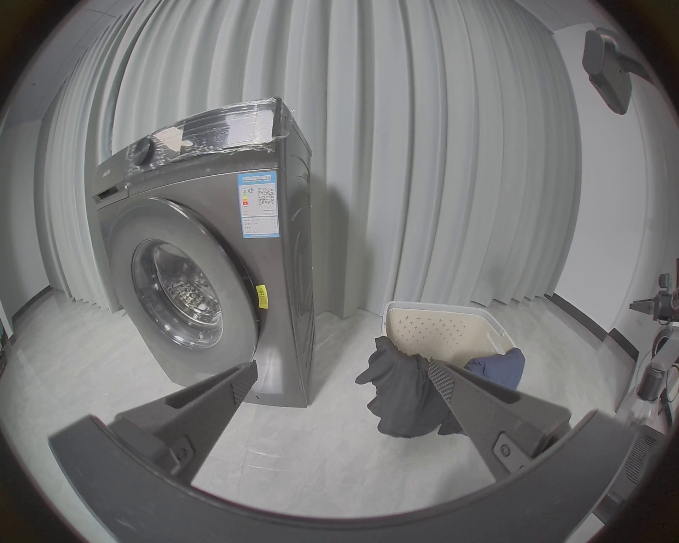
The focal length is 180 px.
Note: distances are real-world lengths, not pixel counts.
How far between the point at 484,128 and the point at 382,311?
3.919 ft

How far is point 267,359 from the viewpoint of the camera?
1.387 ft

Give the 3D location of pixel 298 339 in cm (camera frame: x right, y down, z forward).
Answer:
(-10.0, 16.7, 43.1)

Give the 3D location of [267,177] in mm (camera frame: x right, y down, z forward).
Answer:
(-113, -148, 260)

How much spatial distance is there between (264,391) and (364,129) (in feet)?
3.494

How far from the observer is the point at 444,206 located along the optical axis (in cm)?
86.5

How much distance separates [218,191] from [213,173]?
0.032 metres

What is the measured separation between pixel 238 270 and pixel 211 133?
244mm

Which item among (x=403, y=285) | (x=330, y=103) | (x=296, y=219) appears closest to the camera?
(x=296, y=219)

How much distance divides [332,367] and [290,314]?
0.482 meters

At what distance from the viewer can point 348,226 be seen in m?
0.804

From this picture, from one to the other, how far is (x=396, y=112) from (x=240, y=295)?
0.917 meters

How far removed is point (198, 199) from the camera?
26.2cm

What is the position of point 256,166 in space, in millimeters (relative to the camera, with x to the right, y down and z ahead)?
(-131, -166, 251)

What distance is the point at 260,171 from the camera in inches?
10.03

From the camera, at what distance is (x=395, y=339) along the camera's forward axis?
63.0cm

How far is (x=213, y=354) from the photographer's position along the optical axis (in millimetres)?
383

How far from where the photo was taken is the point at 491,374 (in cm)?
30.1

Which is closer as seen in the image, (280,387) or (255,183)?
(255,183)

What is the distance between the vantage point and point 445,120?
25.17 inches

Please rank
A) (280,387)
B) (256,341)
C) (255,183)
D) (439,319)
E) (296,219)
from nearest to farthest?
(255,183) < (256,341) < (296,219) < (280,387) < (439,319)

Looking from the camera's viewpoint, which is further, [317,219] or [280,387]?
[317,219]

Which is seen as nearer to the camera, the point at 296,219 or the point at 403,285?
the point at 296,219
